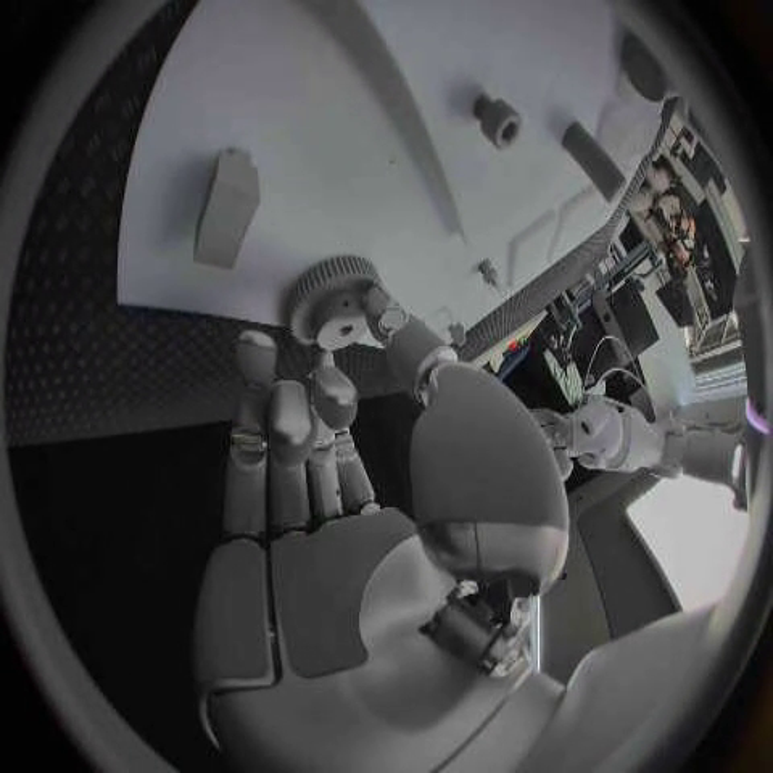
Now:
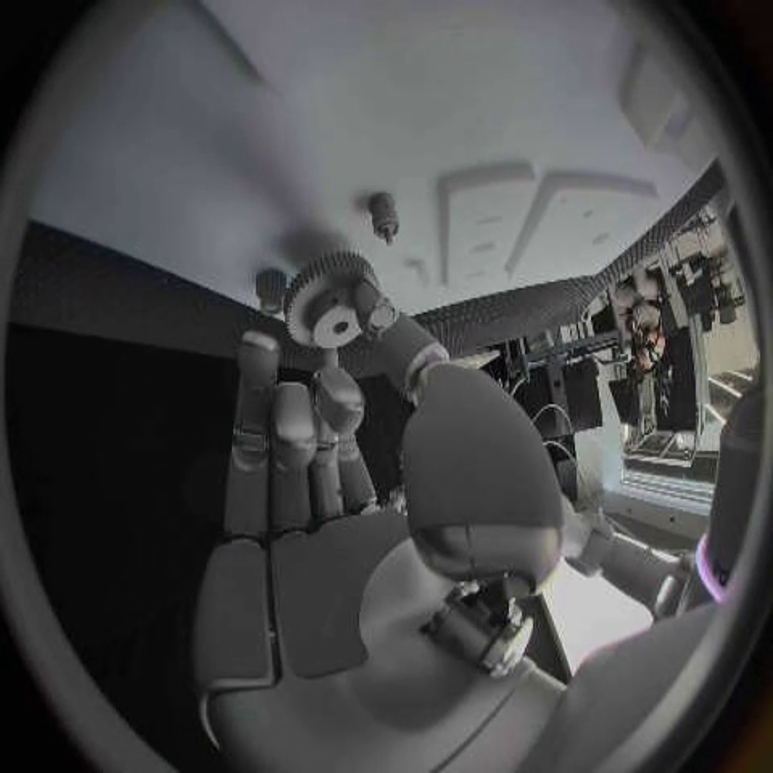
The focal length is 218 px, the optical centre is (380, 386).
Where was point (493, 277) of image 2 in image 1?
[537, 267]
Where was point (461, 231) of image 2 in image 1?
[520, 257]
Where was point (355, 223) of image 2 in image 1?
[467, 278]
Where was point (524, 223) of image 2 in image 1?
[551, 234]
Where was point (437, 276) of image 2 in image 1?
[504, 284]
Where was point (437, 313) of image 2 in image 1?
[501, 306]
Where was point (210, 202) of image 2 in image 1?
[401, 292]
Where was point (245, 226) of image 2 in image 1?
[413, 300]
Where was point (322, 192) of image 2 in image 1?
[456, 270]
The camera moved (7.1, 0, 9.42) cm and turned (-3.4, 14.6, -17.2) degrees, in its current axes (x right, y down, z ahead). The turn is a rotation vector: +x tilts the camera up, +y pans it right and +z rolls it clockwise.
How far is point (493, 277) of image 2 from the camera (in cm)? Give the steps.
In image 1: (537, 267)
Lens distortion: too large to triangulate
Depth by eye ≈ 18.5 cm
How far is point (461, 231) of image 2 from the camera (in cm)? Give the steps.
In image 1: (520, 257)
Lens distortion: too large to triangulate
Depth by eye ≈ 11.7 cm
